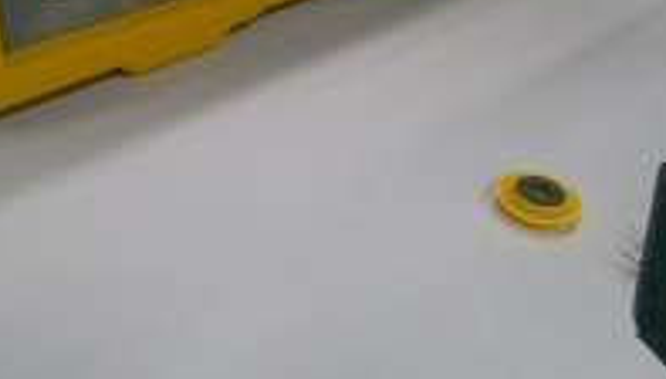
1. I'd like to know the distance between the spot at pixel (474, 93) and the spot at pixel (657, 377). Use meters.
About 0.15 meters apart.
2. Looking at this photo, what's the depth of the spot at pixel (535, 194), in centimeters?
Maybe 28 centimeters.
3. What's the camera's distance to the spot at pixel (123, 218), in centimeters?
Close to 25 centimeters.
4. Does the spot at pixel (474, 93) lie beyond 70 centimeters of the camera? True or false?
false
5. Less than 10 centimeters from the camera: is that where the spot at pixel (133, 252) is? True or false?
false
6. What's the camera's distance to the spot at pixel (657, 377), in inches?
That's 9 inches.
